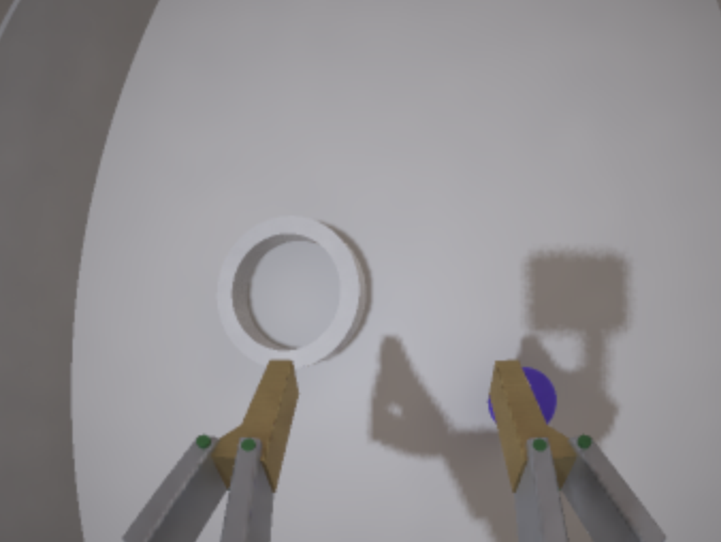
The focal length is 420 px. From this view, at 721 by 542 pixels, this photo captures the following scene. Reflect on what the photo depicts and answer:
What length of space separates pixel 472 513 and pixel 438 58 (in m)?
0.337

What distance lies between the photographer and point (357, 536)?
0.258 m

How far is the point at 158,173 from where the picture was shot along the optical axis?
0.329m

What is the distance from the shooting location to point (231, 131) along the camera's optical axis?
320 mm

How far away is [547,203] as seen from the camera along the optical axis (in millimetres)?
266

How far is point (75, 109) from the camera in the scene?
42.2cm

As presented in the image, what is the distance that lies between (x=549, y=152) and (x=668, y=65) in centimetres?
15.9

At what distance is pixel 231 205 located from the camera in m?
0.310

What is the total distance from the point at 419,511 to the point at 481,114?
286 mm

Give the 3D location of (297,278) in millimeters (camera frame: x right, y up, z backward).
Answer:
(-44, -5, -291)

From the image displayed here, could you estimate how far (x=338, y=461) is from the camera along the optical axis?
268 millimetres

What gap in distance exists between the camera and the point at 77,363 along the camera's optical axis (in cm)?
32.3

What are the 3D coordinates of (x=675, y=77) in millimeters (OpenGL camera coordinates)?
(260, 172, -258)

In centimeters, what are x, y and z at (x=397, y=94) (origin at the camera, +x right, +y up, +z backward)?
(2.6, 13.3, -29.7)

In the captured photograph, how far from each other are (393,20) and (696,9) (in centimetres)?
30.5

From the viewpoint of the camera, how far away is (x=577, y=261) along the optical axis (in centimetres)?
25.7
